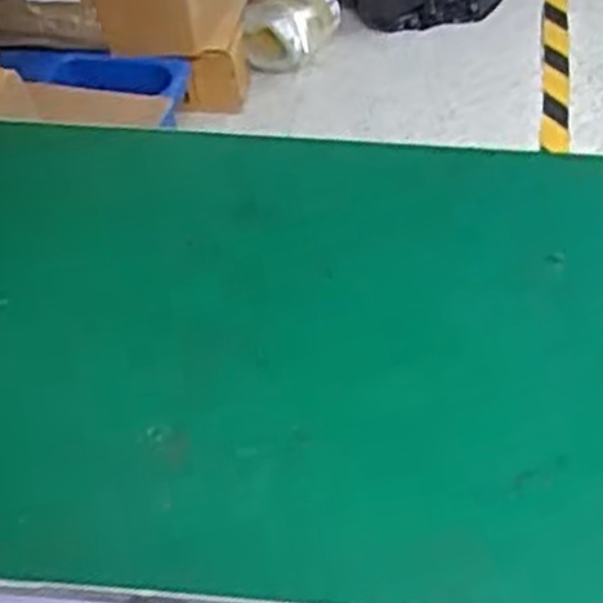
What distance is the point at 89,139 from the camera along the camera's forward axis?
2.755 ft

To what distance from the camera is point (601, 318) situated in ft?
2.168

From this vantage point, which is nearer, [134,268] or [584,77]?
[134,268]

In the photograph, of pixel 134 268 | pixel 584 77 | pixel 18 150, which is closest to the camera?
pixel 134 268

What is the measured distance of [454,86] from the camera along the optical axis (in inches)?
66.61

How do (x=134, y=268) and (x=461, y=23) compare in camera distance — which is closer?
(x=134, y=268)

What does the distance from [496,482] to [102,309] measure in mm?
289

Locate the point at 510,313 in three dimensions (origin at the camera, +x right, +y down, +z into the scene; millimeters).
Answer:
(137, 8, 654)

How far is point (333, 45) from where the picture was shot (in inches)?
70.05

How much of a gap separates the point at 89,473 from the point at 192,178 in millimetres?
259

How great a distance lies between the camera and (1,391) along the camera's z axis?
65.8 centimetres

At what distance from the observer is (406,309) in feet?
2.139

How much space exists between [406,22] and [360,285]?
121.1 centimetres

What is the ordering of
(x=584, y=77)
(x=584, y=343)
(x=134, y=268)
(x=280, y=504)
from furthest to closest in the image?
(x=584, y=77) > (x=134, y=268) > (x=584, y=343) > (x=280, y=504)

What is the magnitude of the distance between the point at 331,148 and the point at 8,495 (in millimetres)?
346

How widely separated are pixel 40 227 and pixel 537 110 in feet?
3.545

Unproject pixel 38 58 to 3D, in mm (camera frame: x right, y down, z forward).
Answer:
(-420, -388, 1610)

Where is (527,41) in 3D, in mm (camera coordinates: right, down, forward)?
(402, -461, 1732)

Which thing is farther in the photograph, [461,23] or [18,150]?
[461,23]

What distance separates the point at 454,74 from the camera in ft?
5.637

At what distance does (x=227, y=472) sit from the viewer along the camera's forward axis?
0.599 meters

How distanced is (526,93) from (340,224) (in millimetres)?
1050

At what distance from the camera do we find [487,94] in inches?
65.76
